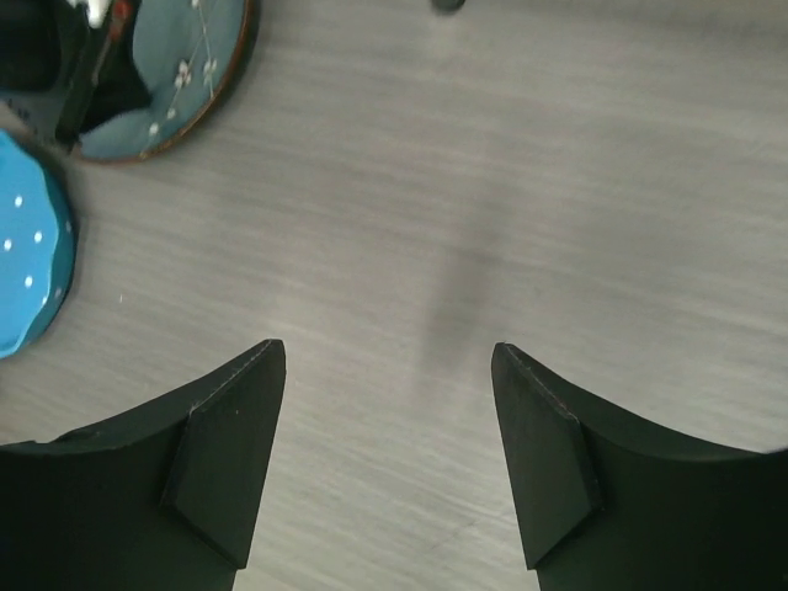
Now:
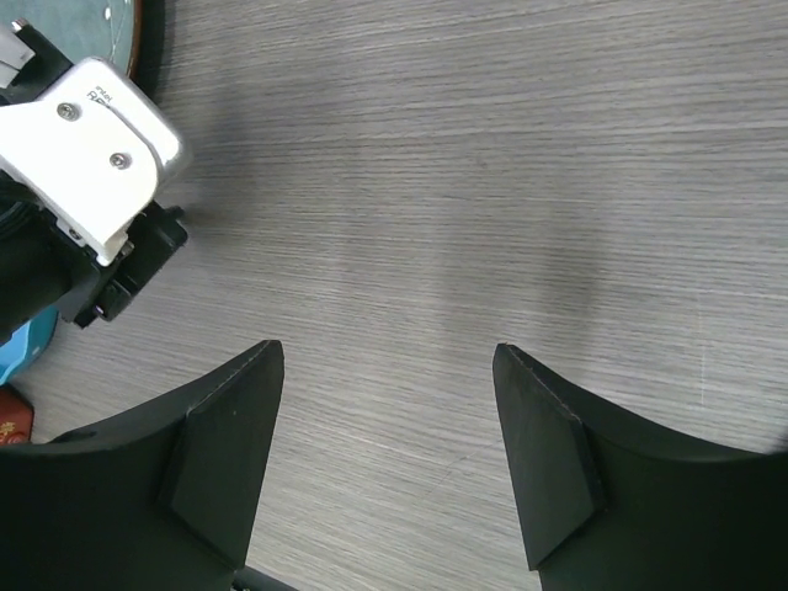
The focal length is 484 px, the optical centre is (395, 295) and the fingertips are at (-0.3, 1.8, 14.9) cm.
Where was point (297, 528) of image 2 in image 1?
[291, 566]
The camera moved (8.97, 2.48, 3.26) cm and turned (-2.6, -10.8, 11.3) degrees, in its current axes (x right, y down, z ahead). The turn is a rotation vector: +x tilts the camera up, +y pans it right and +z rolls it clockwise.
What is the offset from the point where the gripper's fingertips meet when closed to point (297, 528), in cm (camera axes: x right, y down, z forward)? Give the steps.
In image 1: (291, 566)
Lens distortion: small
Corrected for the turn = (291, 566) rotated by (2.6, 10.8, -11.3) degrees = (435, 541)
Parallax in x = 435 - 297 = 138 px
Pixels from centre = 435 - 395 = 40 px
Depth = (focal length · move right - pixels from centre · move ahead) / parallax = (484 · 8.97 - 40 · 3.26) / 138 = (4341.48 - 130.4) / 138 = 4211.08 / 138 = 30.5 cm
Right of the camera ≈ -6.3 cm
Down from the camera ≈ 14.9 cm
From the fingertips = (right, down, depth) - fingertips = (-6.3, 14.9, 30.5) - (-0.3, 1.8, 14.9) = (-6.0, 13.1, 15.6) cm
Would the fingertips close on that exact spot? no
